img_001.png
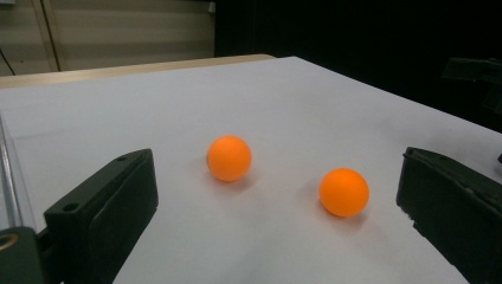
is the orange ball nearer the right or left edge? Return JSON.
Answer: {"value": "right"}
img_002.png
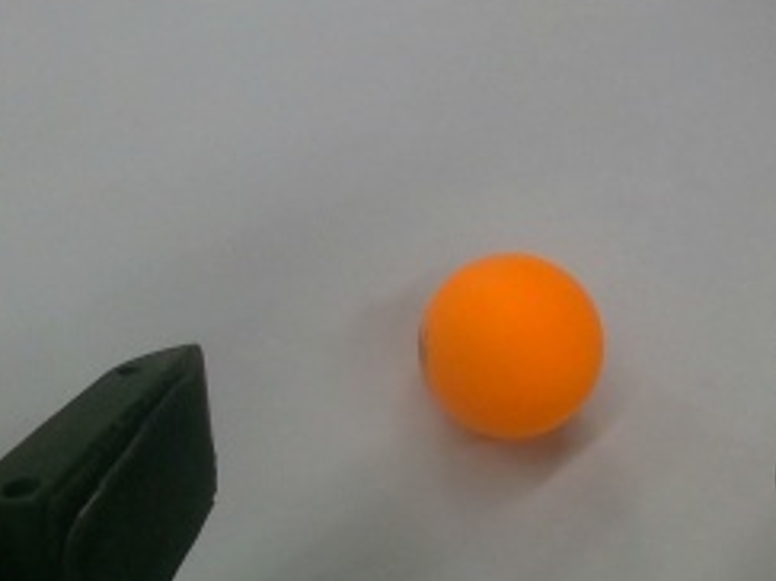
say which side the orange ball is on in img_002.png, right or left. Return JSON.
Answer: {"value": "right"}
